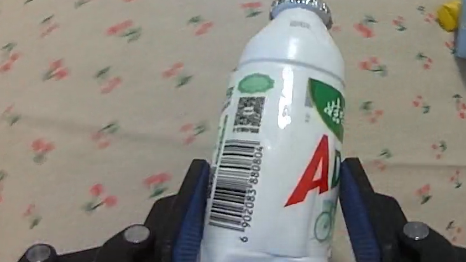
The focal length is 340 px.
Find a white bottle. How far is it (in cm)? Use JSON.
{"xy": [271, 210], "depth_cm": 9.6}
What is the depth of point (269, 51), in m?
0.12
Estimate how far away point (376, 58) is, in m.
0.21
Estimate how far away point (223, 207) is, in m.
0.10
